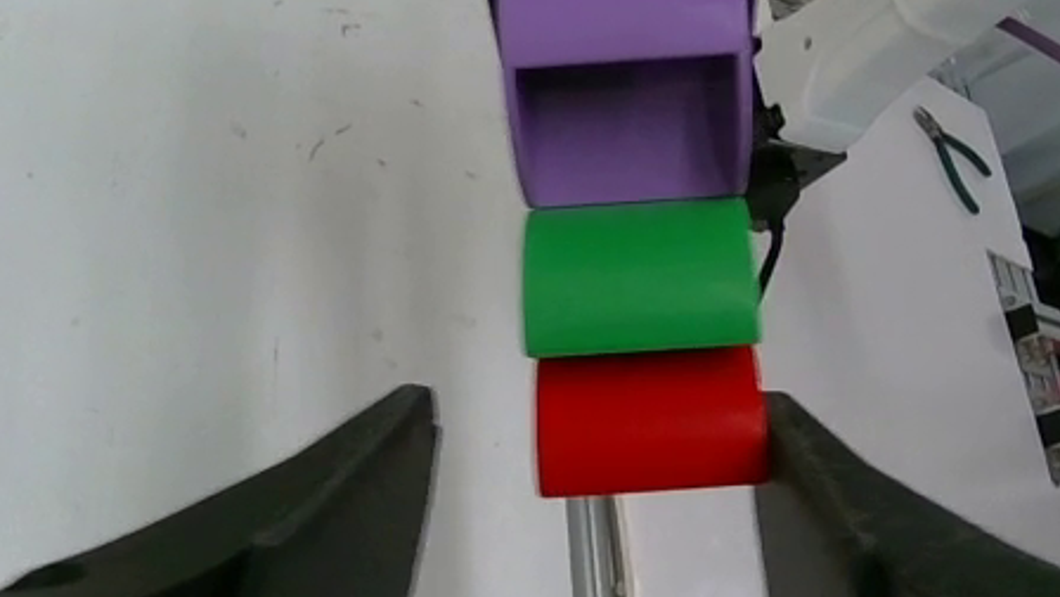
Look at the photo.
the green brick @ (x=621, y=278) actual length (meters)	0.030
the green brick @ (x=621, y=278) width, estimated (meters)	0.020
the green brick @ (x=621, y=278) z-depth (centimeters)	12.3
